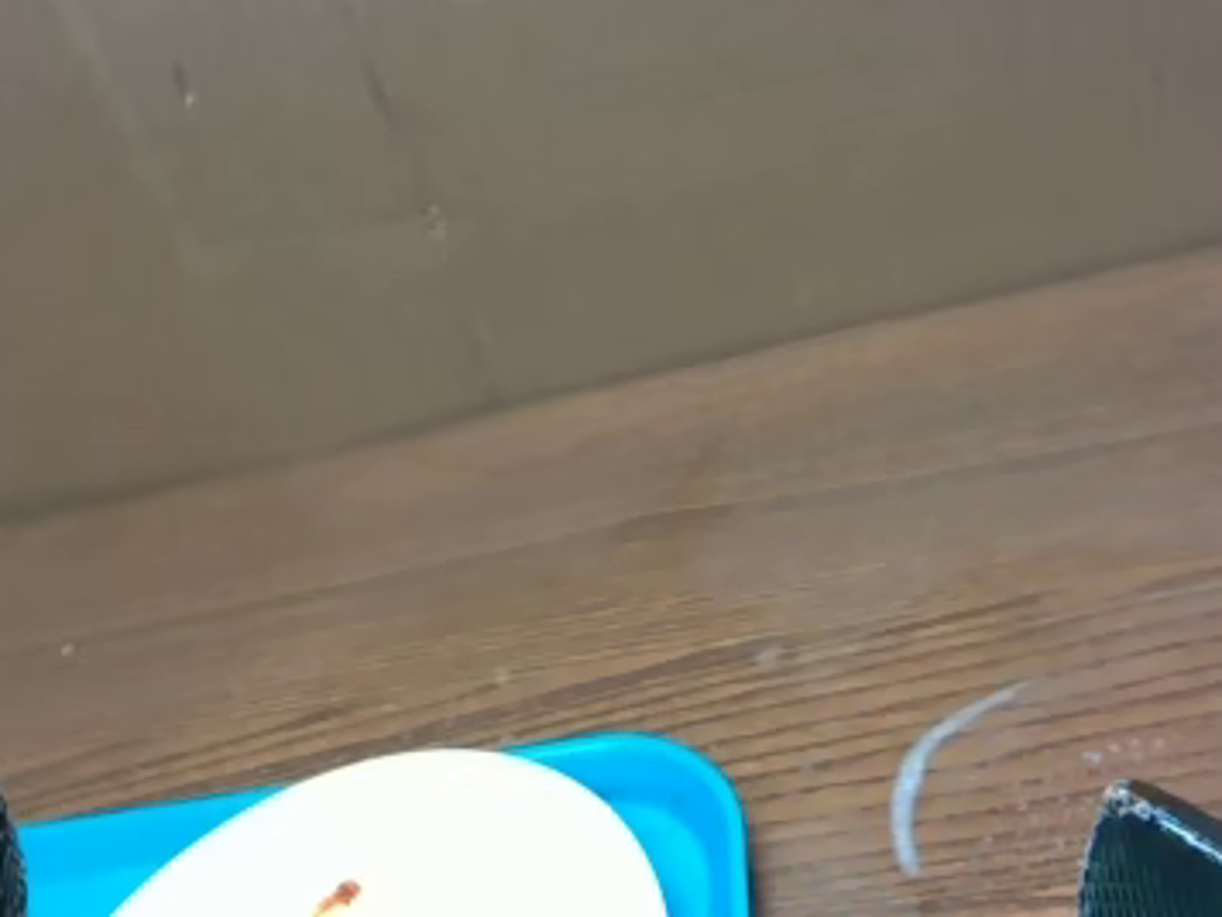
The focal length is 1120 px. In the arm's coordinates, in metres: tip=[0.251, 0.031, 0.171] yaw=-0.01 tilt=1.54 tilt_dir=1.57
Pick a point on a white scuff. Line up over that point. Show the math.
White scuff: at (980, 709)
Going straight down, the gripper lands: below the image
Offset right in the image: about 0.078 m
Offset up in the image: about 0.196 m
Image right, in the arm's axes = (cos(yaw), sin(yaw)) = (cos(-0.01), sin(-0.01)) = (1.000, -0.010)
Image up, in the arm's axes = (-sin(yaw), cos(yaw)) = (0.010, 1.000)
Move = offset right * image right + offset up * image up = 0.078 * (1.000, -0.010) + 0.196 * (0.010, 1.000) = (0.080, 0.195) m
Goal = tip + move = (0.251, 0.031) + (0.080, 0.195) = (0.331, 0.226) m
Length of the move = sqrt(0.080^2 + 0.195^2) = 0.211 m
Lined up to begin with (within 0.02 m)? 0.211 >= 0.02, so no
